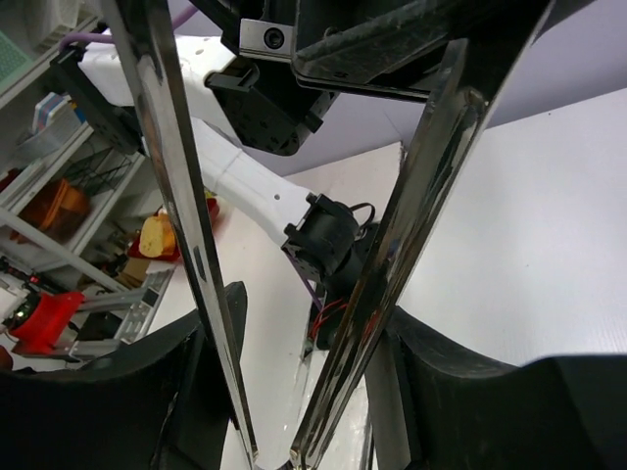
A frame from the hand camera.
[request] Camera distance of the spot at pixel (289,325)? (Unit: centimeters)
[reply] Approx. 56.3 cm.
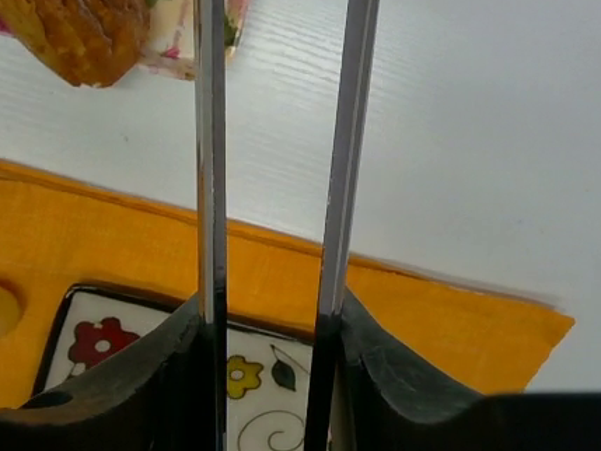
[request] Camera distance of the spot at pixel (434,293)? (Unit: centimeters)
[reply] Approx. 35.7 cm.
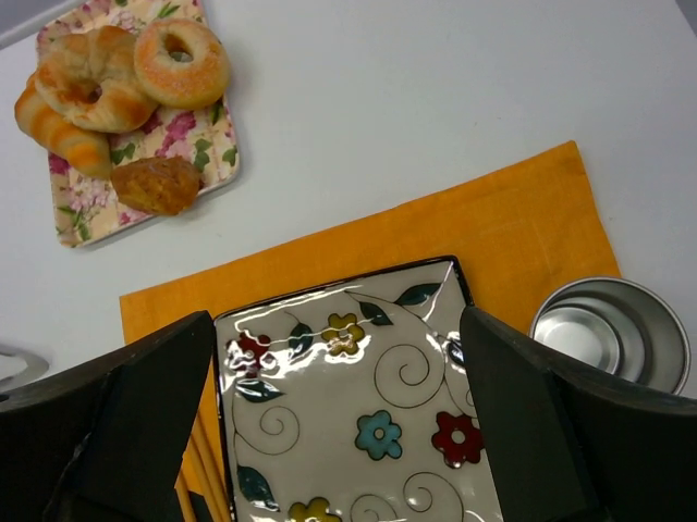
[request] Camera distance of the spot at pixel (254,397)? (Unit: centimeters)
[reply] Approx. 34.3 cm.
